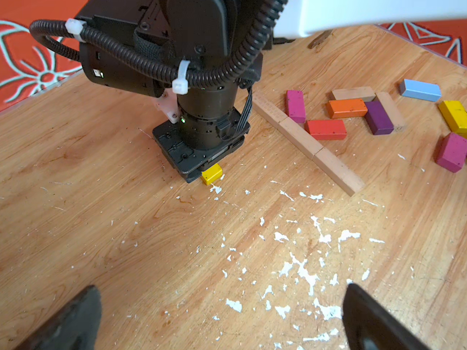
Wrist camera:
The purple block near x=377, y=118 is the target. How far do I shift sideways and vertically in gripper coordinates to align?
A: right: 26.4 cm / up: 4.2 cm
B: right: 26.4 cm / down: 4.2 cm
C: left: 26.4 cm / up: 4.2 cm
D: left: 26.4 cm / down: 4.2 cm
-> B
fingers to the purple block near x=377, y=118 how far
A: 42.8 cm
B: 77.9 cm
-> A
